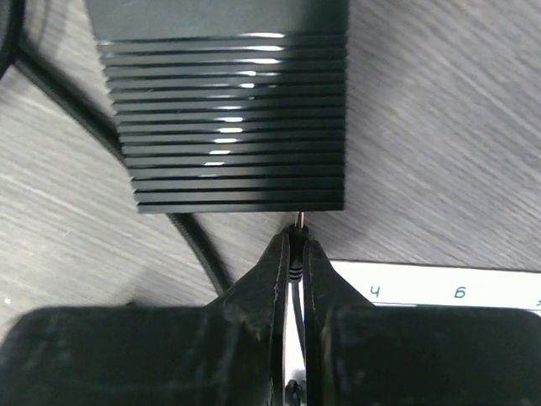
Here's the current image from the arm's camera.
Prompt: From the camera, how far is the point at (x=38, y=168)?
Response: 14.9 centimeters

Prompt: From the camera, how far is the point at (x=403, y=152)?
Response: 12.9 centimeters

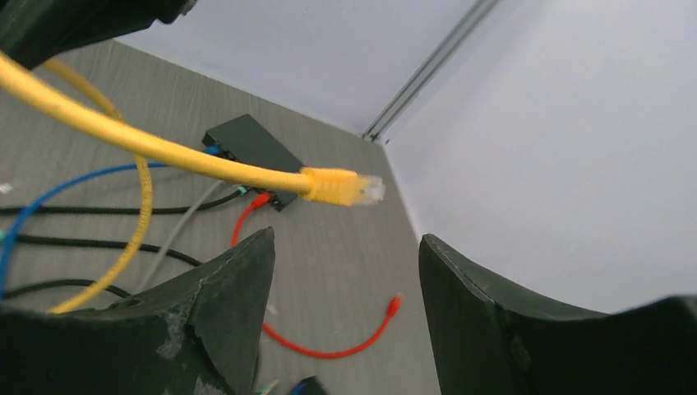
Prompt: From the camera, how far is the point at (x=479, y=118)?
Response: 67.7 centimeters

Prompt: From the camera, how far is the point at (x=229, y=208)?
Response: 49.0 centimeters

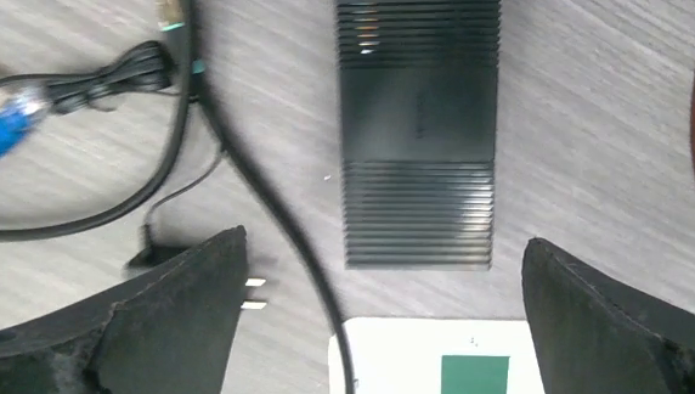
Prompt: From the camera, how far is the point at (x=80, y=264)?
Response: 28.9 centimeters

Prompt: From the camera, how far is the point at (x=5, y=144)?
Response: 26.4 centimeters

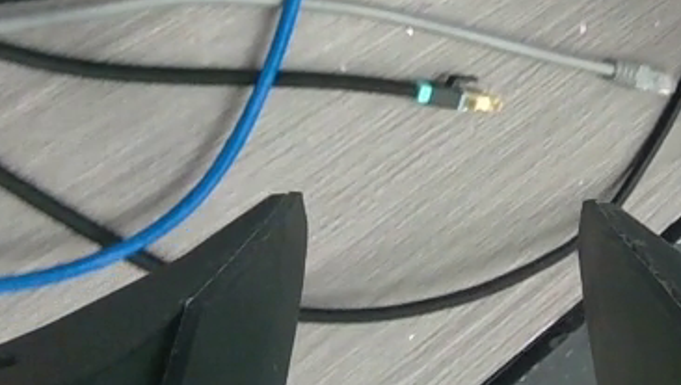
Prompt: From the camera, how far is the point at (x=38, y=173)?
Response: 30.6 centimeters

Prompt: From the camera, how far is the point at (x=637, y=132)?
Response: 40.7 centimeters

